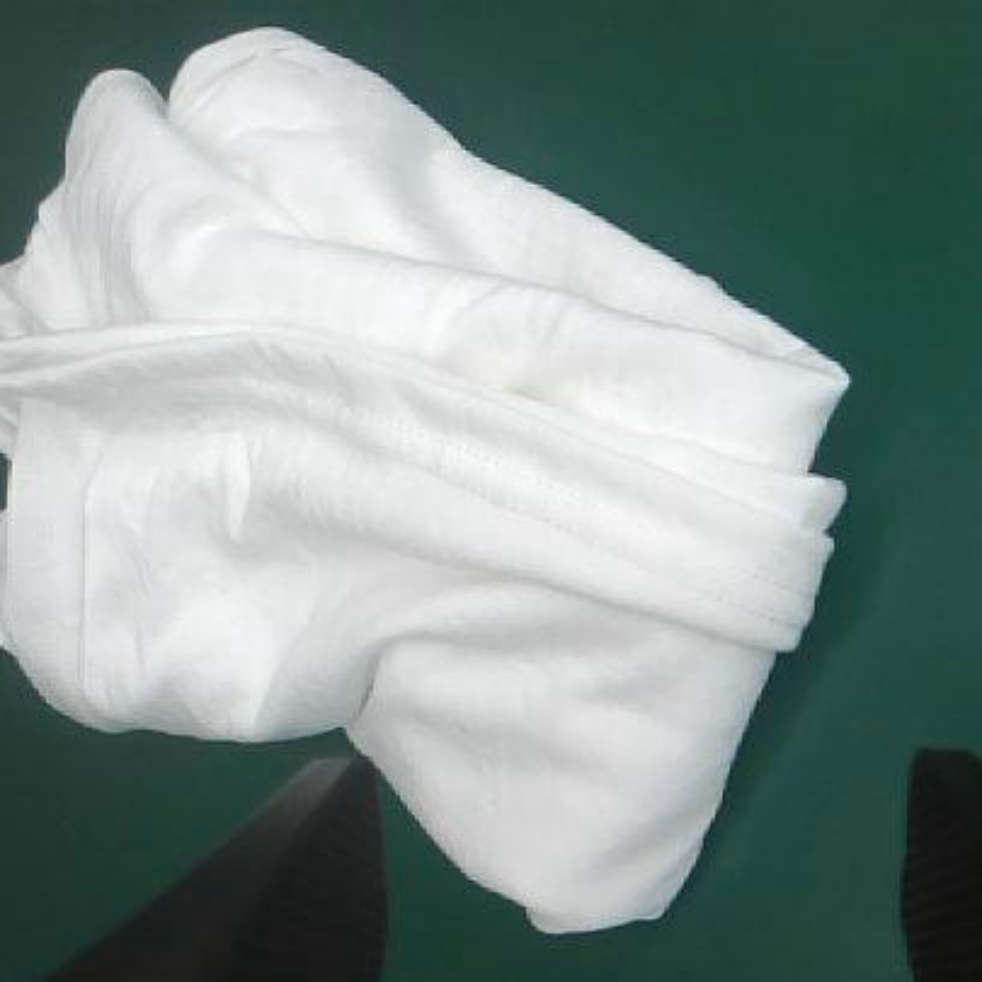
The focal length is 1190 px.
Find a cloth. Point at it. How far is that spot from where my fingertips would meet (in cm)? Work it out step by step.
Where the fingertips would meet: at (628, 840), depth ~ 12.2 cm
Cloth: at (401, 459), depth ~ 24.0 cm
Forward = object depth - fingertip depth = 24.0 - 12.2 = 11.8 cm
Right of the fingertips ~ -4.4 cm
Down from the fingertips ~ -4.5 cm
Straight-line distance = sqrt(forward**2 + right**2 + down**2) = sqrt(11.8**2 + (-4.4)**2 + (-4.5)**2) = 13.4 cm
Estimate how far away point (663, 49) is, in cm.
28.8
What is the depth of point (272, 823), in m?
0.103
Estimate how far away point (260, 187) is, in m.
0.262
